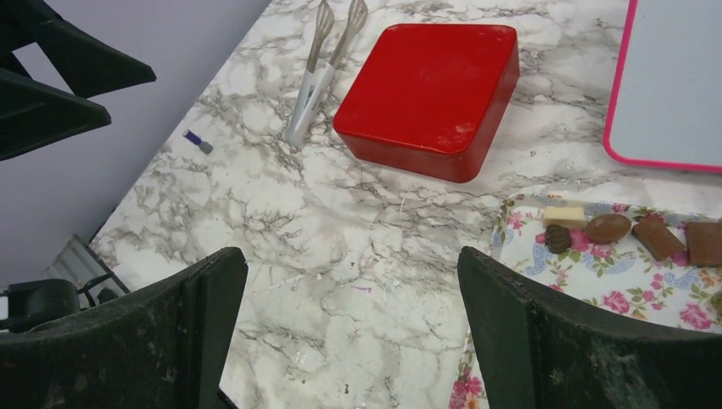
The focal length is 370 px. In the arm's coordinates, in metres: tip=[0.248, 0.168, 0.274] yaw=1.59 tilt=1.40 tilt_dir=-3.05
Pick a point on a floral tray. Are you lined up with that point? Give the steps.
Floral tray: at (655, 291)
Going straight down, the gripper lands at: (462, 347)
Error right in the picture ≈ 0.170 m
Error up in the picture ≈ 0.034 m
Picture right, in the arm's axes = (cos(yaw), sin(yaw)) = (cos(1.59), sin(1.59)) = (-0.019, 1.000)
Picture up, in the arm's axes = (-sin(yaw), cos(yaw)) = (-1.000, -0.019)
Move = error right × picture right + error up × picture up = 0.170 × (-0.019, 1.000) + 0.034 × (-1.000, -0.019) = (-0.037, 0.169) m
Goal = tip + move = (0.248, 0.168) + (-0.037, 0.169) = (0.211, 0.337) m
Distance to move = √((-0.037)² + 0.169²) = 0.173 m
Lined up (within 0.02 m)? 0.173 ≥ 0.02, so no
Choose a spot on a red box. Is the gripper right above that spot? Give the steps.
Red box: at (417, 119)
Going straight down, the gripper lands at: (462, 347)
Error right in the picture ≈ -0.008 m
Error up in the picture ≈ 0.234 m
Picture right, in the arm's axes = (cos(yaw), sin(yaw)) = (cos(1.59), sin(1.59)) = (-0.019, 1.000)
Picture up, in the arm's axes = (-sin(yaw), cos(yaw)) = (-1.000, -0.019)
Move = error right × picture right + error up × picture up = -0.008 × (-0.019, 1.000) + 0.234 × (-1.000, -0.019) = (-0.234, -0.012) m
Goal = tip + move = (0.248, 0.168) + (-0.234, -0.012) = (0.014, 0.156) m
Distance to move = √((-0.234)² + (-0.012)²) = 0.234 m
Lined up (within 0.02 m)? 0.234 ≥ 0.02, so no
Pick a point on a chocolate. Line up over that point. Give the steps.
Chocolate: at (650, 232)
Going straight down, the gripper lands at: (462, 347)
Error right in the picture ≈ 0.179 m
Error up in the picture ≈ 0.082 m
Picture right, in the arm's axes = (cos(yaw), sin(yaw)) = (cos(1.59), sin(1.59)) = (-0.019, 1.000)
Picture up, in the arm's axes = (-sin(yaw), cos(yaw)) = (-1.000, -0.019)
Move = error right × picture right + error up × picture up = 0.179 × (-0.019, 1.000) + 0.082 × (-1.000, -0.019) = (-0.085, 0.177) m
Goal = tip + move = (0.248, 0.168) + (-0.085, 0.177) = (0.163, 0.345) m
Distance to move = √((-0.085)² + 0.177²) = 0.196 m
Lined up before the move (within 0.02 m)? 0.196 ≥ 0.02, so no
